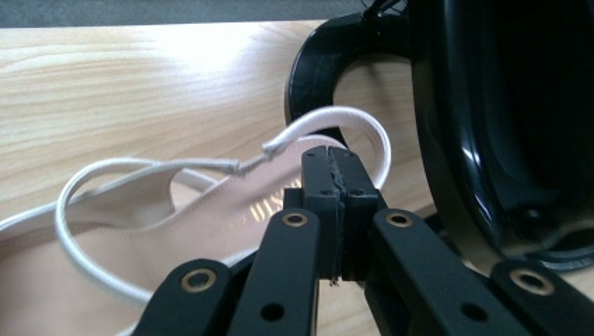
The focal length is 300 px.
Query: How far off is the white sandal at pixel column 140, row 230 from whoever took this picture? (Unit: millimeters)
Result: 177 millimeters
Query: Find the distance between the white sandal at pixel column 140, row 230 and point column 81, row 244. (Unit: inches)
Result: 1.2 inches
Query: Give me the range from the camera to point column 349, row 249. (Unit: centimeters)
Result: 8.5 centimeters
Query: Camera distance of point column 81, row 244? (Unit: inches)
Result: 6.5 inches
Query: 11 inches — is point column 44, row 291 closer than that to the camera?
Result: yes
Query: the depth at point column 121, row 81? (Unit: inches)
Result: 8.5 inches
